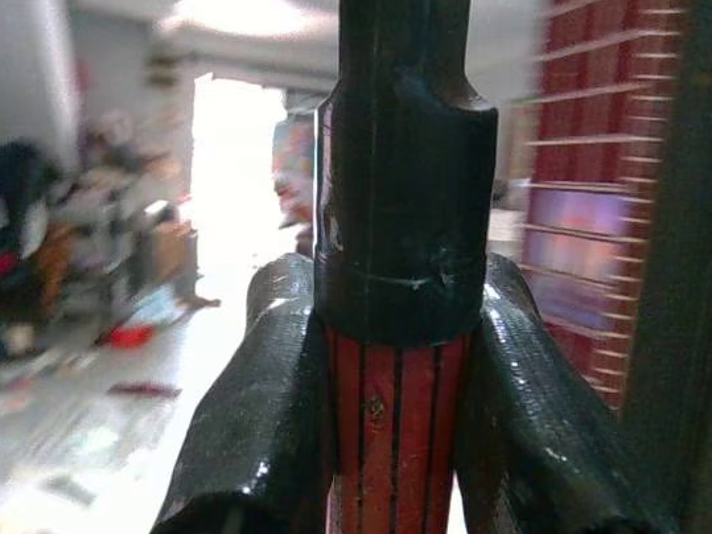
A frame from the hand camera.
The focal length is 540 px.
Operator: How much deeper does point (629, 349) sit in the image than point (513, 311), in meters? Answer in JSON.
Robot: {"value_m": 0.494}
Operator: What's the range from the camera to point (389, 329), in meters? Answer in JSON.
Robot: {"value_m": 0.067}
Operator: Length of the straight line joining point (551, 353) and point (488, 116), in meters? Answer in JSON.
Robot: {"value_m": 0.029}
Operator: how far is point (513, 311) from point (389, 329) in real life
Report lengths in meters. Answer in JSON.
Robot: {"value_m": 0.019}
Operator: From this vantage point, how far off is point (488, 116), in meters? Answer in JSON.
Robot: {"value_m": 0.061}
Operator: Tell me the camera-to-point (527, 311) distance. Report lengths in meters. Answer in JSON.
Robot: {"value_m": 0.075}
